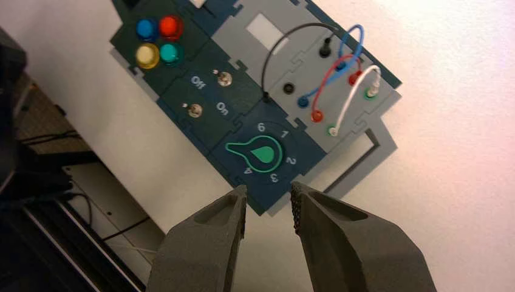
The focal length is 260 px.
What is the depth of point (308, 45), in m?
0.294
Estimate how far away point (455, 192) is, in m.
0.344
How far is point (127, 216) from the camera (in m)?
0.571
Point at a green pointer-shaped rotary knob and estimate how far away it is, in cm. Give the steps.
Position in the image: (260, 151)
Endpoints: (251, 139), (259, 172)
Apparent span = √((259 − 251)² + (172 − 139)²) = 34 px
Real span ≈ 3.9 cm
Distance from the camera = focal length × real span ÷ apparent span = 260 × 3.9 ÷ 34 = 29.8 cm
